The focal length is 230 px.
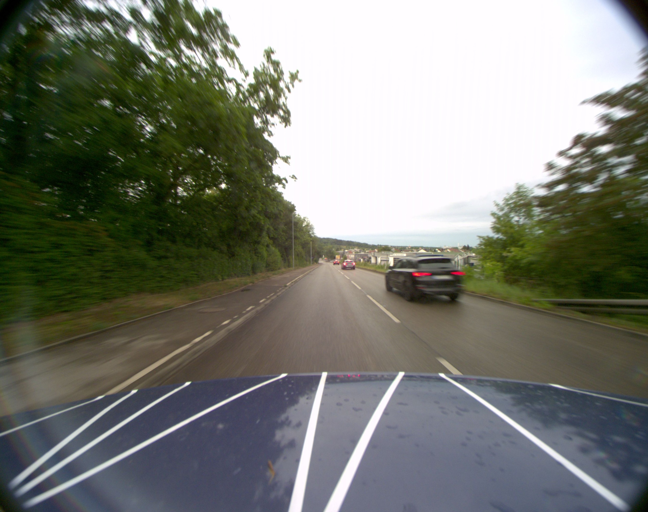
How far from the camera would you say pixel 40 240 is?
16.4 ft

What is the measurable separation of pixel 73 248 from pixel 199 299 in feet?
12.9

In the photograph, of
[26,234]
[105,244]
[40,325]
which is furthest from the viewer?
[105,244]

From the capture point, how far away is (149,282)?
8278 mm

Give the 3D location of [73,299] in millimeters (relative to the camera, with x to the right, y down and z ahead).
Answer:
(-6451, 1053, 5837)

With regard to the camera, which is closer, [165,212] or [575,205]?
[575,205]

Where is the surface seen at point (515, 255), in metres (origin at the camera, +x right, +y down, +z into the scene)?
(9.99, -0.14, 11.95)

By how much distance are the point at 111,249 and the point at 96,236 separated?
892 mm

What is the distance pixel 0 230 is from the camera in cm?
436

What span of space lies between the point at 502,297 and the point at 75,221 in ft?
46.3

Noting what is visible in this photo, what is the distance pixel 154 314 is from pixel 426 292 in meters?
7.73

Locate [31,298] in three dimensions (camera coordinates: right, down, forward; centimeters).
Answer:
(-642, 87, 498)

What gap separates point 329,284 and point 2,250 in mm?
12396

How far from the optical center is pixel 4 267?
4.56 metres

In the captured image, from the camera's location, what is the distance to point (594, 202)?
551cm

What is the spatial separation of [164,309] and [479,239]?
814 inches

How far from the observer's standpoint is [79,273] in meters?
5.92

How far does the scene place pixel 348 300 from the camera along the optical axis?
8929mm

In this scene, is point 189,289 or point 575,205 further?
point 189,289

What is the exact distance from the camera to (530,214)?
14.6m

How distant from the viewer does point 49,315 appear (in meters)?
5.34

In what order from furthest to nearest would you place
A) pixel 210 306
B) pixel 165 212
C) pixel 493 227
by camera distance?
pixel 493 227, pixel 165 212, pixel 210 306

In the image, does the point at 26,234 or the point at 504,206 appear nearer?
the point at 26,234
